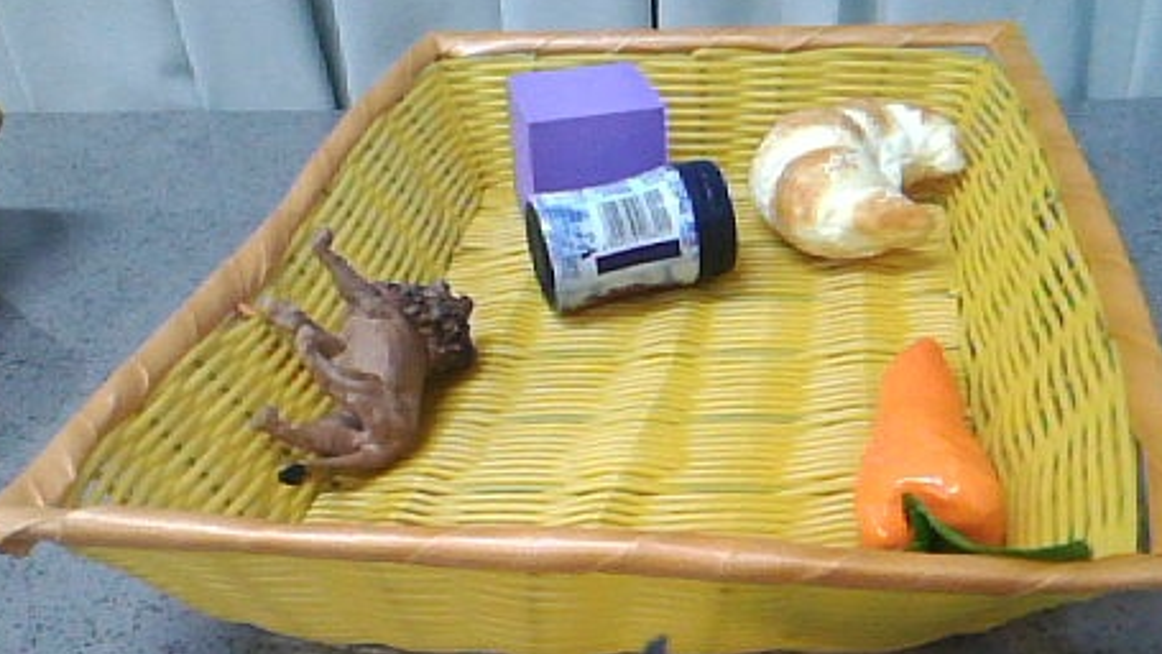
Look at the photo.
Query: So how far away from us is the carrot in this picture?
[a] 34 cm
[b] 60 cm
Result: [a]
Query: the bottle, width
[a] 8 cm
[b] 2 cm
[c] 15 cm
[d] 4 cm
Result: [d]
Query: What would the bottle measure tip to tip?
[a] 8 cm
[b] 5 cm
Result: [a]
